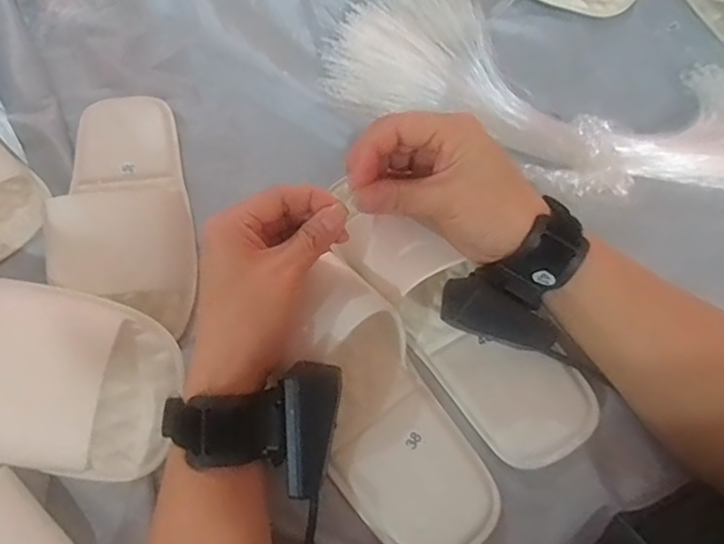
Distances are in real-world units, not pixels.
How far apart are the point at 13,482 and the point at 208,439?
4.65 inches

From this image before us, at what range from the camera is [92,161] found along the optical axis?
17.91 inches

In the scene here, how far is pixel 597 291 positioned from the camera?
0.367 meters

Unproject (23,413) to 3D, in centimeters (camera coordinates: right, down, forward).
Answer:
(-18.6, 7.7, 31.8)

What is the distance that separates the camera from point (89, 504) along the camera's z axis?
0.362m

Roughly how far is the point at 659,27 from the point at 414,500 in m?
0.489

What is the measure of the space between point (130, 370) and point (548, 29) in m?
0.472

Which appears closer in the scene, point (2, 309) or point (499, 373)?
point (2, 309)

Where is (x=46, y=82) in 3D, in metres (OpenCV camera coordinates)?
(-0.286, -0.172, 0.506)

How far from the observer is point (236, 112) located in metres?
0.493

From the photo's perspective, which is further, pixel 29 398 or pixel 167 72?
pixel 167 72

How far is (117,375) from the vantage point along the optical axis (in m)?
0.378

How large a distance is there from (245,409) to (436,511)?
0.136 m

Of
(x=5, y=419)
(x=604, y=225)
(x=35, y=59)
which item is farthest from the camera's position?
(x=35, y=59)

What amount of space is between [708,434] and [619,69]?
336 mm

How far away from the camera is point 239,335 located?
323 millimetres

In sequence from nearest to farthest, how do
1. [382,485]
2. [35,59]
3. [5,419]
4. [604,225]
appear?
[5,419]
[382,485]
[604,225]
[35,59]

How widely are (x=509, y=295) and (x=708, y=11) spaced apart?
40.8 centimetres

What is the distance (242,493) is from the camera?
0.319 metres

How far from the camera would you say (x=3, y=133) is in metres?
0.470

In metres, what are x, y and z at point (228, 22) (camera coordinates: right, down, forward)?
(-0.127, -0.235, 0.538)

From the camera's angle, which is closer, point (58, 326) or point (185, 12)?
point (58, 326)

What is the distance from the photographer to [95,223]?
1.260ft
